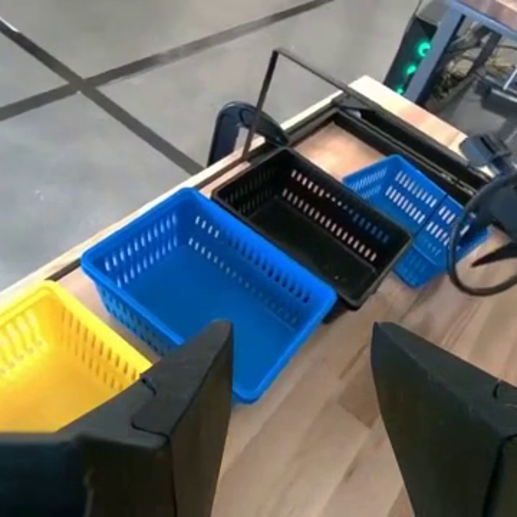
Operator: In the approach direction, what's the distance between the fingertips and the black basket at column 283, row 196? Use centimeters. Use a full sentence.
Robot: The approach-axis offset between the TCP and the black basket at column 283, row 196 is 41.9cm.
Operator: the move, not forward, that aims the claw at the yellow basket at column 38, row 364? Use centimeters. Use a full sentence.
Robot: For a straight-on approach to the yellow basket at column 38, row 364, shift the end effector 17.5cm to the left and 12.5cm down.
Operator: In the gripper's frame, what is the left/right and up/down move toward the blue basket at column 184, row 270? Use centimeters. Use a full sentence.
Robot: Aligning the claw with the blue basket at column 184, row 270 in gripper coordinates takes 8.5cm to the left and 9.0cm down.
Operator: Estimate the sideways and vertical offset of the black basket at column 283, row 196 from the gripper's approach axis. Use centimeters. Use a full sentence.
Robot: To line the gripper up with the black basket at column 283, row 196 in its own frame, it should move 0.5cm to the right and 5.2cm down.
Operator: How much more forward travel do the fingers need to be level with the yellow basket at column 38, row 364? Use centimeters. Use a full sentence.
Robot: In the pointing direction, the distance still to close between the jaws and the yellow basket at column 38, row 364 is 18.8cm.
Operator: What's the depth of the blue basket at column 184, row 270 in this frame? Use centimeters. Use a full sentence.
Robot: The estimated depth of the blue basket at column 184, row 270 from the camera is 40.9cm.
